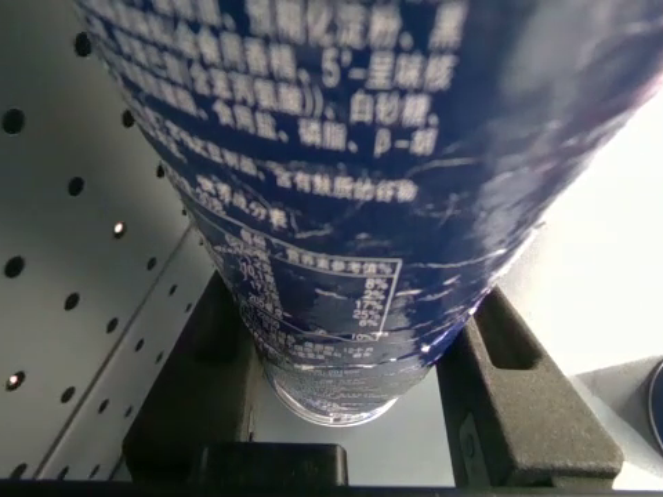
Check whether the distance from the camera to the spot at pixel (647, 256) is below 20 cm. -> nope
Order the spot at pixel (109, 153) and the spot at pixel (644, 442) by distance to the camera: which is closest? -> the spot at pixel (109, 153)
Between the spot at pixel (82, 191) and the spot at pixel (409, 443), which is further from where the shot was taken? -> the spot at pixel (409, 443)
Depth to the spot at pixel (46, 394), please. -> 12.5 cm
